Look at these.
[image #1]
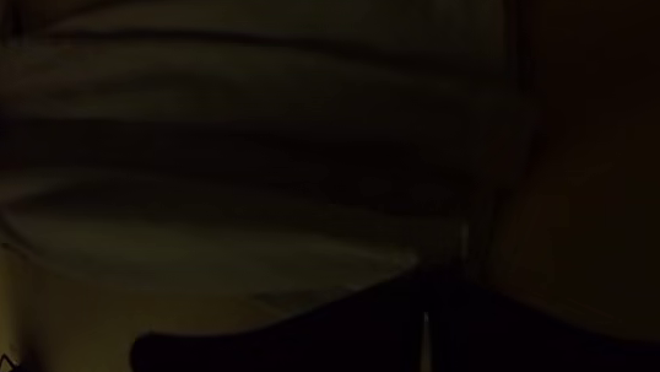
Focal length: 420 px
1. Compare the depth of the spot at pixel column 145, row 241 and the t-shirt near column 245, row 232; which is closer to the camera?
t-shirt near column 245, row 232
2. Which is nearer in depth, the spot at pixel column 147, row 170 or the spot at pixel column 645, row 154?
spot at pixel column 645, row 154
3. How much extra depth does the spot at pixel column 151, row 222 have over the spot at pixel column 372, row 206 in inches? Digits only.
1.6
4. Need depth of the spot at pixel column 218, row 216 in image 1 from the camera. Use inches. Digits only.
7.4
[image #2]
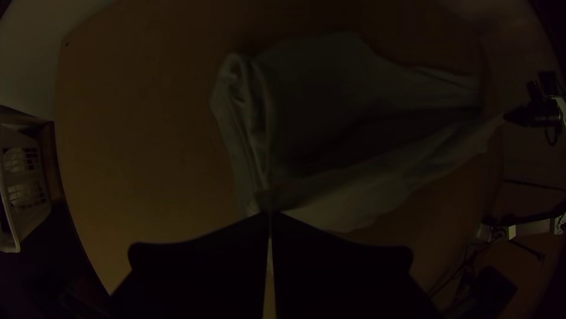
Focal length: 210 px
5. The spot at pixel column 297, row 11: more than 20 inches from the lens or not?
Nope
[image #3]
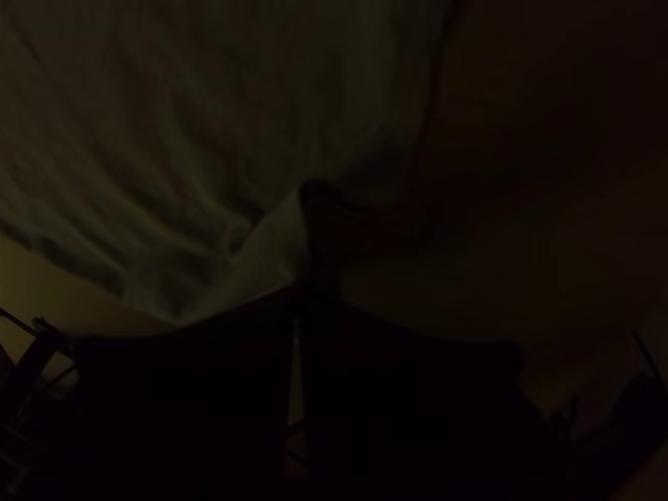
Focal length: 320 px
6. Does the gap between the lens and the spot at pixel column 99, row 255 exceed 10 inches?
Nope
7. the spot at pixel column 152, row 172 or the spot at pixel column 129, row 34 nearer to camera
spot at pixel column 129, row 34
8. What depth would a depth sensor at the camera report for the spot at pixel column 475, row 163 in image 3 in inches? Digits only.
5.0
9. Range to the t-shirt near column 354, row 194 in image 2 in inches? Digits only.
8.1
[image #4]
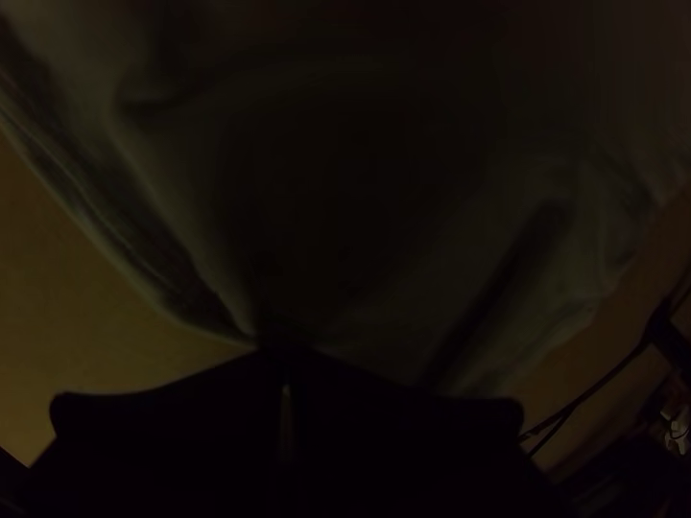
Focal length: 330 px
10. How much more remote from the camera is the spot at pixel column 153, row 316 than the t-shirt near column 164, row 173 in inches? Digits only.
1.2
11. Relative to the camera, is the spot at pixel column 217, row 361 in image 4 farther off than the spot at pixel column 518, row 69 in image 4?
Yep
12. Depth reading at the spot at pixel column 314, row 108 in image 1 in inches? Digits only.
6.8
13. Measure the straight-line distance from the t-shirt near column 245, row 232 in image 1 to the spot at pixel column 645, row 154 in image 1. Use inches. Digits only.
7.2
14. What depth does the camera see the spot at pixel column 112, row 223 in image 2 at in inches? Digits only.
8.0
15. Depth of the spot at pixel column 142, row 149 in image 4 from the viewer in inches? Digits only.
2.7
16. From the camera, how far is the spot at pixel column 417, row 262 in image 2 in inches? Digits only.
11.3
